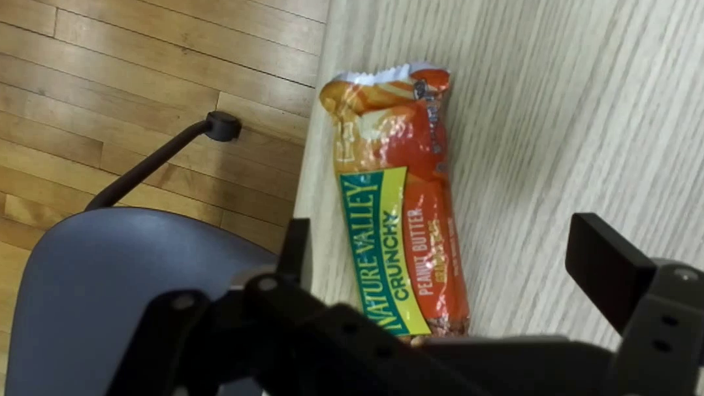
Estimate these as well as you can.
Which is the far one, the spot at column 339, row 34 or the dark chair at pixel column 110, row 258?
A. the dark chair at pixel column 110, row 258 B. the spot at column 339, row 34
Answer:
A
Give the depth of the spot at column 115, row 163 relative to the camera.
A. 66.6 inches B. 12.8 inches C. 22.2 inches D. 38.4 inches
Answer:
D
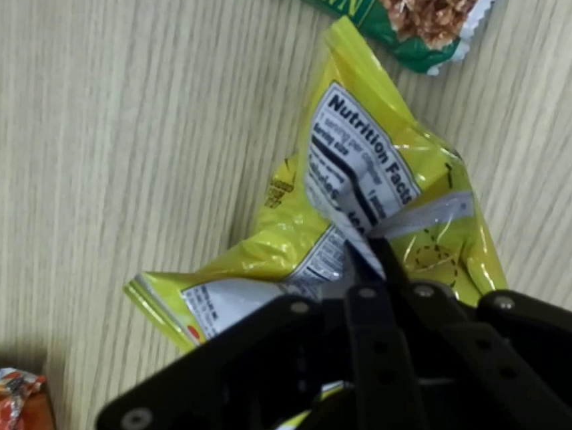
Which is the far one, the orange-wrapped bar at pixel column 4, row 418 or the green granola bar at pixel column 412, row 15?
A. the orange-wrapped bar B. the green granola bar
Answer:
A
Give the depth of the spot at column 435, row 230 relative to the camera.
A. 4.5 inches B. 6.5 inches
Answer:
B
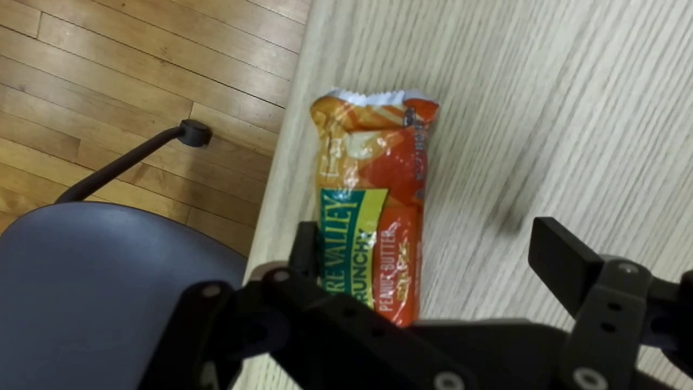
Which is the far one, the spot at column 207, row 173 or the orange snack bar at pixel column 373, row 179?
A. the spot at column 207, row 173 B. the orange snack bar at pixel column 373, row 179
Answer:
A
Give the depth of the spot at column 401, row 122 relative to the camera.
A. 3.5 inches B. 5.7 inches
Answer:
B
